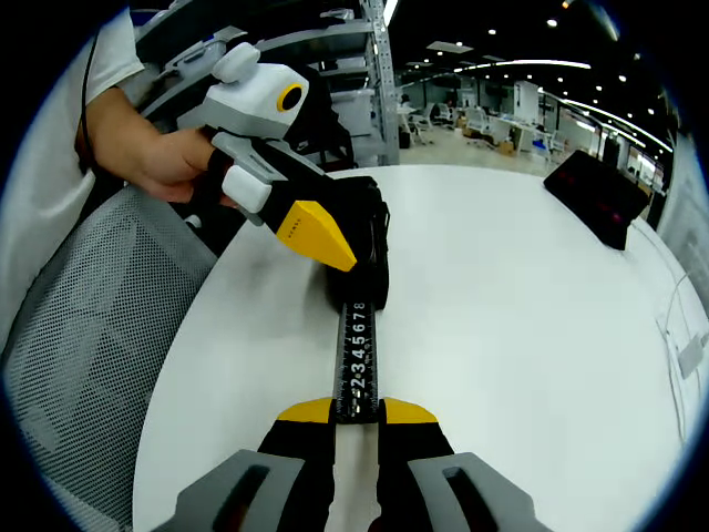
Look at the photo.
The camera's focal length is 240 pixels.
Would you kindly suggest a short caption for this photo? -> Two grippers at work on a white table
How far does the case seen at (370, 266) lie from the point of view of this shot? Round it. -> approx. 17 cm
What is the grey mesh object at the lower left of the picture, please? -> It appears to be the mesh back of a chair.
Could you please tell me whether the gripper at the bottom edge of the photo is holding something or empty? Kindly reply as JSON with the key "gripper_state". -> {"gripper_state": "holding something"}
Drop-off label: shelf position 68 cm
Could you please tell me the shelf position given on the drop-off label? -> The shelf position given on the label is 68 cm.
